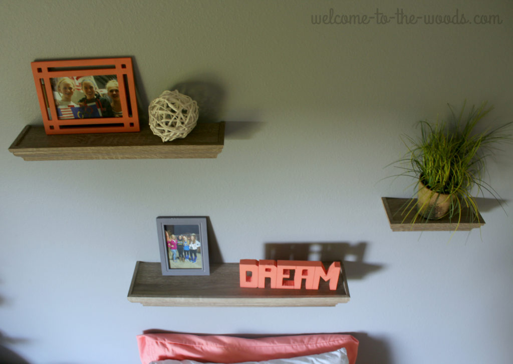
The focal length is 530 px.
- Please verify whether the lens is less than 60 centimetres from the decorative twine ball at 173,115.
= No
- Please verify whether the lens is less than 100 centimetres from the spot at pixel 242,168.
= No
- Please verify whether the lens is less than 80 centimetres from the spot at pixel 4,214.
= No
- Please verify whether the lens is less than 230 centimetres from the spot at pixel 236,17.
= Yes
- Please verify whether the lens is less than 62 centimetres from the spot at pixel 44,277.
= No
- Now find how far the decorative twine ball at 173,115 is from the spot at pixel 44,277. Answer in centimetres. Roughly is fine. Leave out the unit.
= 70
